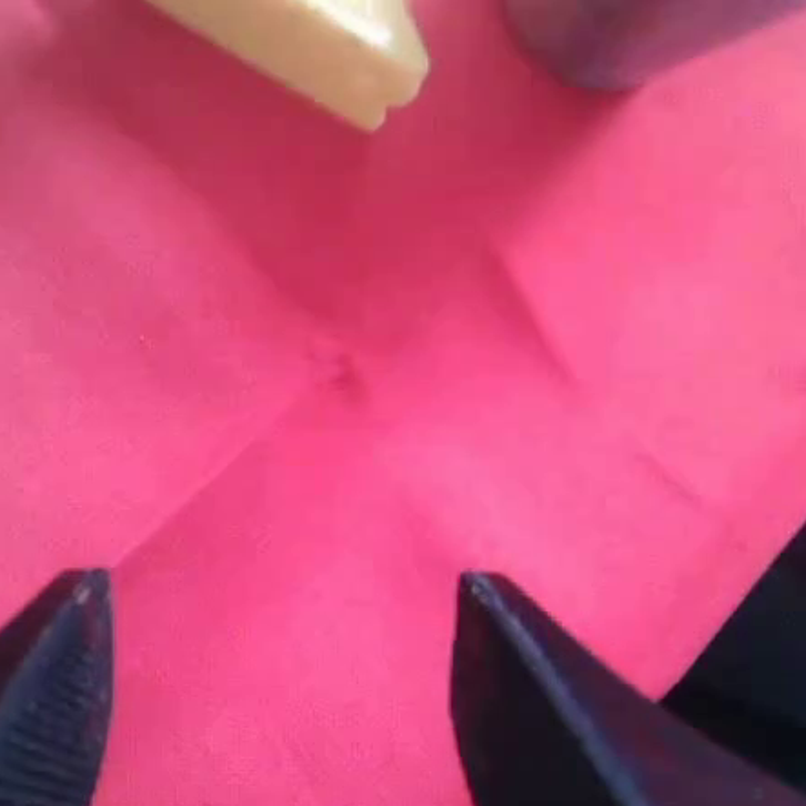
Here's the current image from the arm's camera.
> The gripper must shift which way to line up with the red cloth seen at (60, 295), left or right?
Left
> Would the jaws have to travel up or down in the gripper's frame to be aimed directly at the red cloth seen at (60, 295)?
Up
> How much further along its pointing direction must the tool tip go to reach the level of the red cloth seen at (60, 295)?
9 cm
